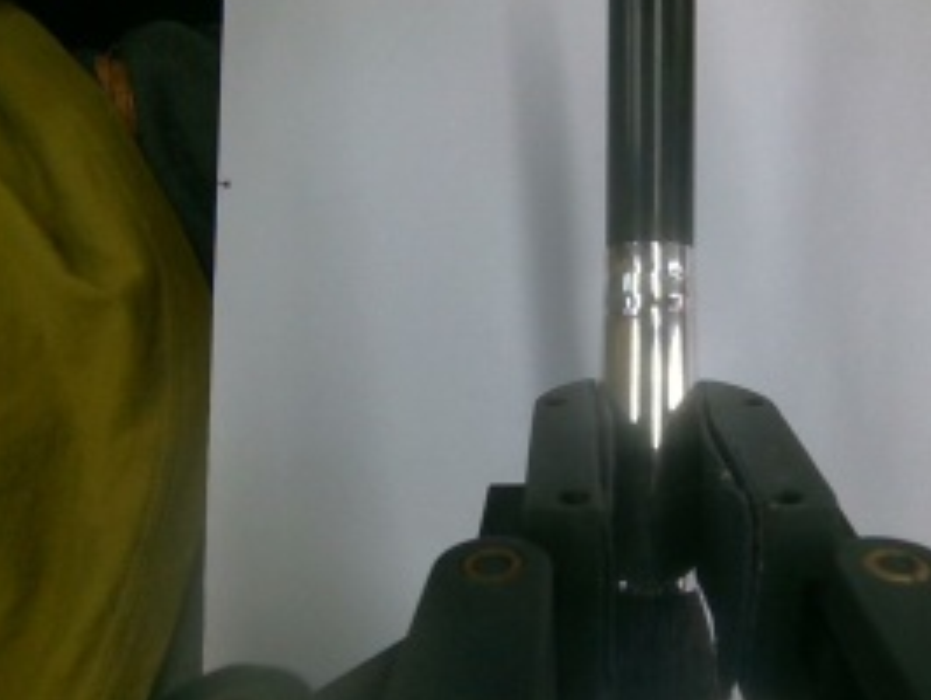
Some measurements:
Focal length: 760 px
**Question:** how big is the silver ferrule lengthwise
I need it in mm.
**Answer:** 22

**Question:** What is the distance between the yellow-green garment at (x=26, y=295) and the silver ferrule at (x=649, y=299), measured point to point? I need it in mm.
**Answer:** 245

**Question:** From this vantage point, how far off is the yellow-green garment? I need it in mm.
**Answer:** 242

